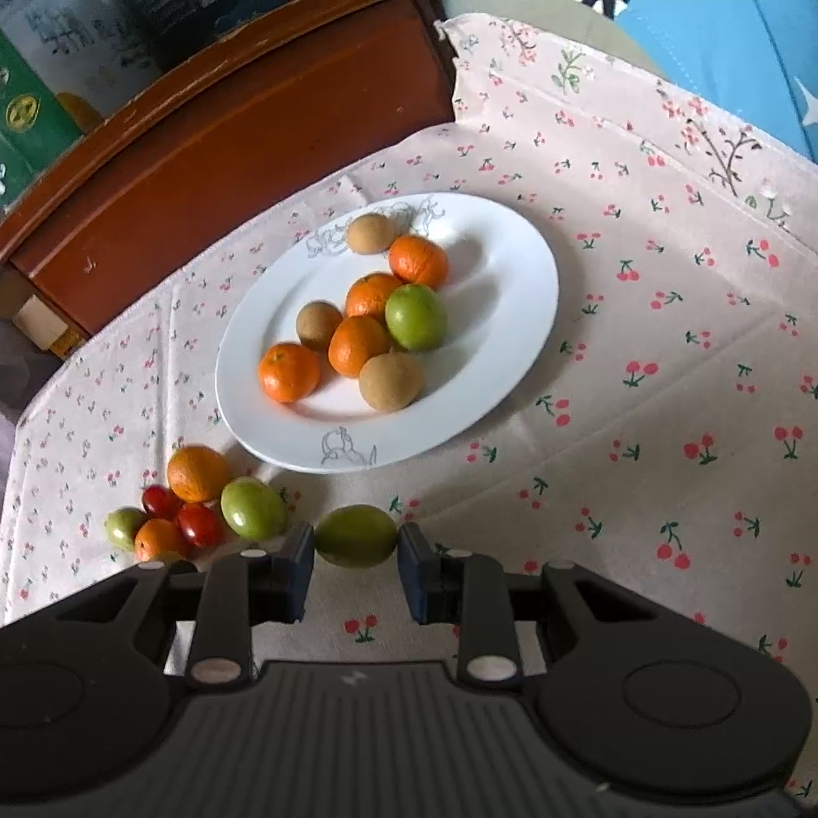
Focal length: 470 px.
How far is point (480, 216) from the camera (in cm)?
25.9
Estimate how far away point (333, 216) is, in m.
0.35
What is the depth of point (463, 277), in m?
0.25
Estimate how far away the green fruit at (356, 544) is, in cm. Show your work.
Actual size ≈ 2.0 cm
Opposite edges: (356, 504), (356, 568)
Size in the image = 568 - 504 = 64 px
Depth = focal length · actual size / size in the image = 470 · 2.0 / 64 = 14.7 cm
